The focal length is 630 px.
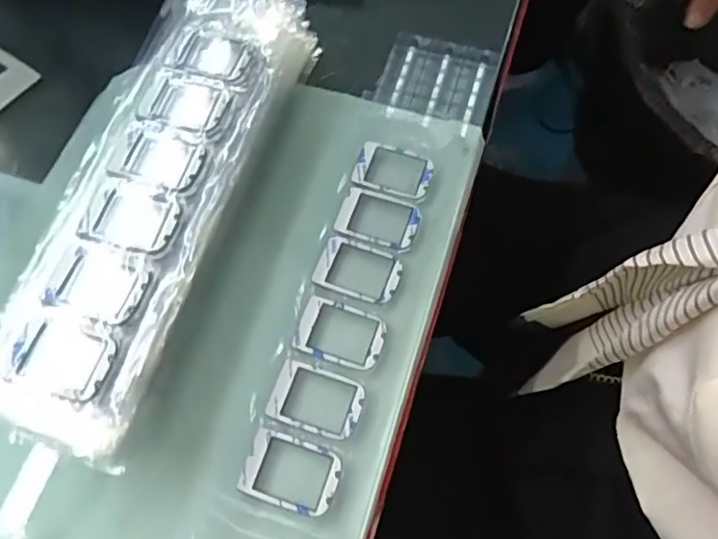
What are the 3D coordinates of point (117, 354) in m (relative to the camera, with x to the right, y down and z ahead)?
(-0.121, 0.043, 0.319)

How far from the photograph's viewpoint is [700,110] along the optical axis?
41.89 inches

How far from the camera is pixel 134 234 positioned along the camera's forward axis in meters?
0.347

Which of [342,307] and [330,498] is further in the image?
[342,307]

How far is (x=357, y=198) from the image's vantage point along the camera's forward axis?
417 millimetres

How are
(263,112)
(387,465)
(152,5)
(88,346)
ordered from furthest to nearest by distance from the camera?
(152,5) → (263,112) → (387,465) → (88,346)

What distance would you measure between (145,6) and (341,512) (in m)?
0.432

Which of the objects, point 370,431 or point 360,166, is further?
point 360,166

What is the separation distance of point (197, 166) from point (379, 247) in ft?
0.397

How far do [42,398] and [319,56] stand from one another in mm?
305

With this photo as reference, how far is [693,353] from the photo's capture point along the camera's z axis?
12.16 inches

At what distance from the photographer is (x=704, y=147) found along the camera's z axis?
0.677 m

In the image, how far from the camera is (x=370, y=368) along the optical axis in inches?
14.43

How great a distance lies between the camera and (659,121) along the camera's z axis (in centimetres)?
72.5

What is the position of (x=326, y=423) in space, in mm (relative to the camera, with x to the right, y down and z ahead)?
(-18, 85, 353)

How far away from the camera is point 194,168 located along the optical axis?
365 millimetres

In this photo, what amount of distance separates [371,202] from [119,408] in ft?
0.654

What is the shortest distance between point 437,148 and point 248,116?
14.1 cm

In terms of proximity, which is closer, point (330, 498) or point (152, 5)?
point (330, 498)

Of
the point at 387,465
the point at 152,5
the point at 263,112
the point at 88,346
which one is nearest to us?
the point at 88,346

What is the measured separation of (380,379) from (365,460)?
0.150ft

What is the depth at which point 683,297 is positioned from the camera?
31.3cm

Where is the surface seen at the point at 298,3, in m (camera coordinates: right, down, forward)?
(-0.042, -0.184, 0.439)
